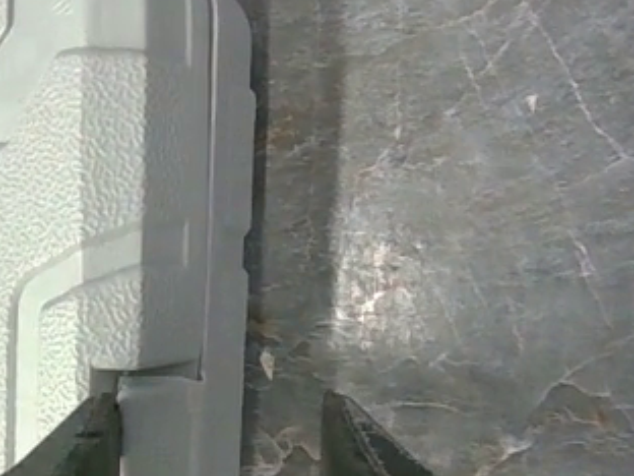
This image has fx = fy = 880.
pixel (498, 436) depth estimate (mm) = 165
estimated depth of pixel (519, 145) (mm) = 166
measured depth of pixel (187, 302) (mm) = 158
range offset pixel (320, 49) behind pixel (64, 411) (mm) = 35
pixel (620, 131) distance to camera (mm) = 158
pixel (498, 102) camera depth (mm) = 168
